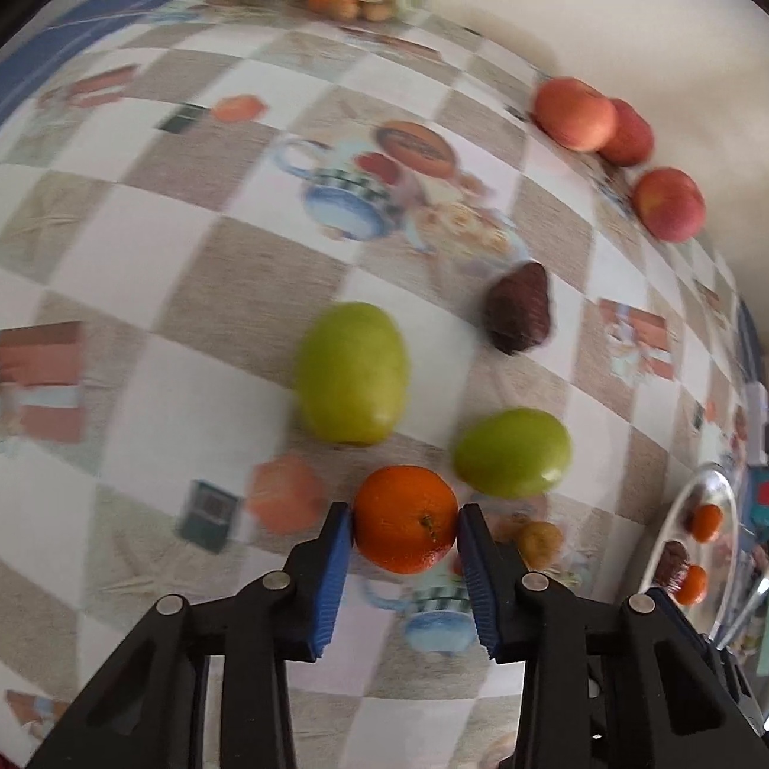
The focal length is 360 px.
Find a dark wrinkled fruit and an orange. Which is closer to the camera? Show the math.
Dark wrinkled fruit: pixel (517, 321), depth ~ 14.2 cm
Orange: pixel (406, 511), depth ~ 11.2 cm
Compare the depths: 11.2 < 14.2
Answer: orange
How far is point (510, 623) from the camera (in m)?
0.066
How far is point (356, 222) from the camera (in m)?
0.147
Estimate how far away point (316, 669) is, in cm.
12.2
